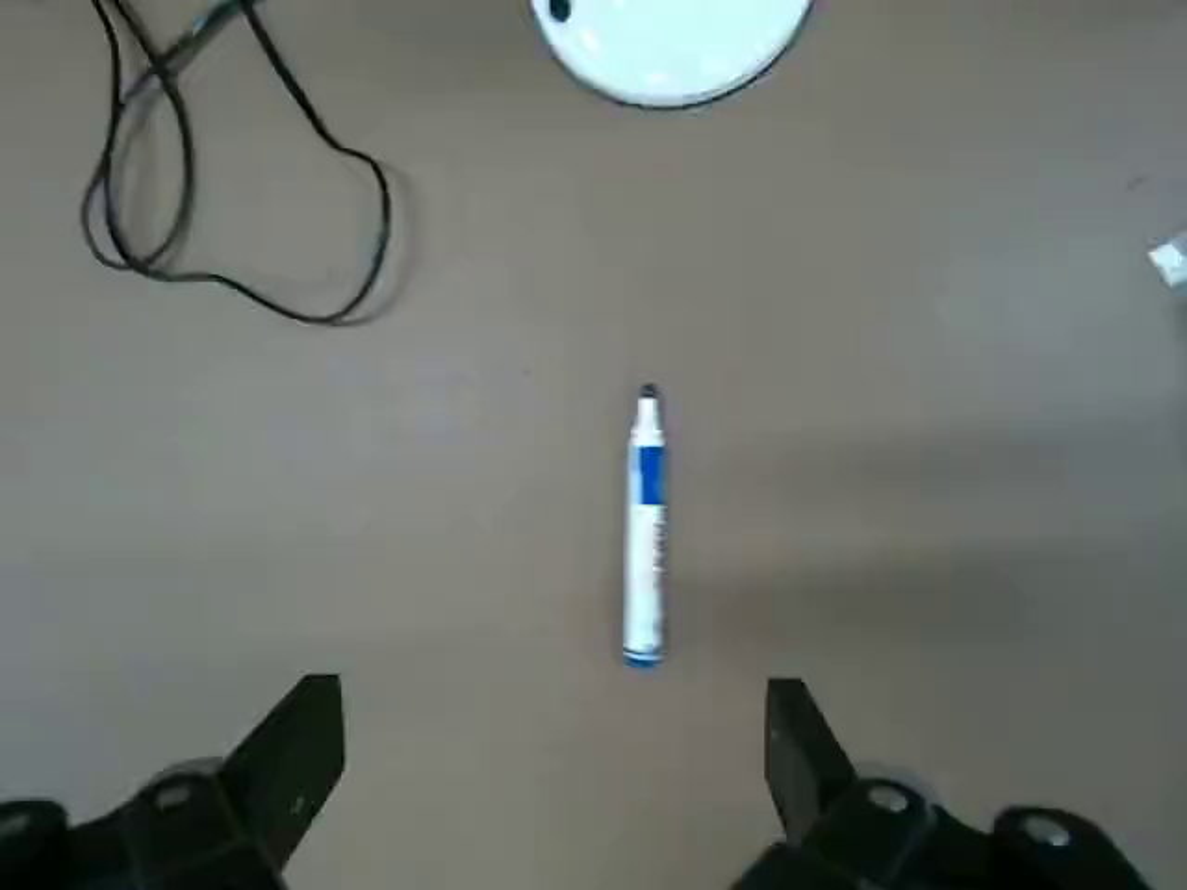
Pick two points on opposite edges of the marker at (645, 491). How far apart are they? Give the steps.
Actual size ≈ 13.7 cm
Endpoints: (643, 666), (647, 386)
Size in pixels = √((647 - 643)² + (666 - 386)²) = 280 px
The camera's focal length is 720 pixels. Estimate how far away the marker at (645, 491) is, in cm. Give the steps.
Depth = focal length × actual size / size in pixels = 720 × 13.7 / 280 = 35.2 cm
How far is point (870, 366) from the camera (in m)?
0.343
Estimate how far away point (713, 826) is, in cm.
35.8
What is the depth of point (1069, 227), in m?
0.332
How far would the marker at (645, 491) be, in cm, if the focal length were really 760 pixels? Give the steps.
Depth = focal length × actual size / size in pixels = 760 × 13.7 / 280 = 37.2 cm
